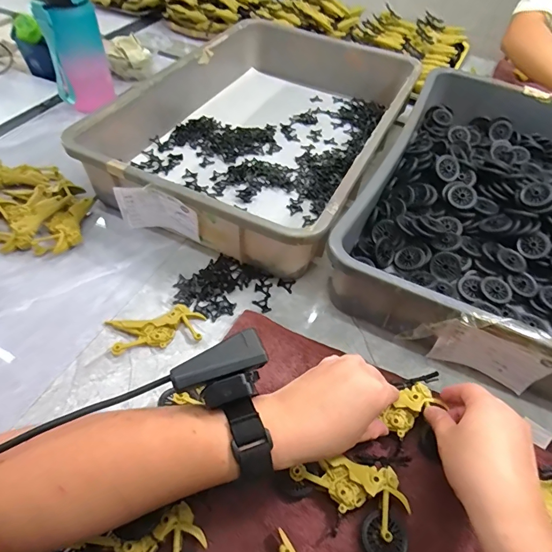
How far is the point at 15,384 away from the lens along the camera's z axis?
0.411m

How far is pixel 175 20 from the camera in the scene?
94.1 cm

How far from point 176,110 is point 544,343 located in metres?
0.612

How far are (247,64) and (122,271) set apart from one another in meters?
0.559

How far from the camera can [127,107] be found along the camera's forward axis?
1.910 ft

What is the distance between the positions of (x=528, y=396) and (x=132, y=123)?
619 mm

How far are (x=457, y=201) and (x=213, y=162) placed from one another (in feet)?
1.207

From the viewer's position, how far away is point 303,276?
20.08 inches

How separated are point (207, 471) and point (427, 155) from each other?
51.4 cm

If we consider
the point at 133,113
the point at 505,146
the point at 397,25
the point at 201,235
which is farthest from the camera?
the point at 397,25

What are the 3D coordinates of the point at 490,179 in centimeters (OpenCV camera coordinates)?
(30.4, -13.7, 57.5)

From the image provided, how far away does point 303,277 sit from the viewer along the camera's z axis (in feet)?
1.672

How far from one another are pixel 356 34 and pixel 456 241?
0.557 metres

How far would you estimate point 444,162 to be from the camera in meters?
0.559

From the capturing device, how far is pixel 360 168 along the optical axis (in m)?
0.507

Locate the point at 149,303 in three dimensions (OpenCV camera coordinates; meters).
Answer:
(-0.148, 0.032, 0.475)

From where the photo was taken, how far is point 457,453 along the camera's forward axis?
0.956 ft

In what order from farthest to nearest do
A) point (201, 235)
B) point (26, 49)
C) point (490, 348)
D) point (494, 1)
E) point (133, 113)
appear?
point (494, 1), point (26, 49), point (133, 113), point (201, 235), point (490, 348)

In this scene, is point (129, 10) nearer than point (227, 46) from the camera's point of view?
No

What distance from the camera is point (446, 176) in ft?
1.849

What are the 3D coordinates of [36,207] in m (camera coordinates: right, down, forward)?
(-0.309, -0.088, 0.522)

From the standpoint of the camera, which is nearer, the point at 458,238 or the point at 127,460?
the point at 127,460
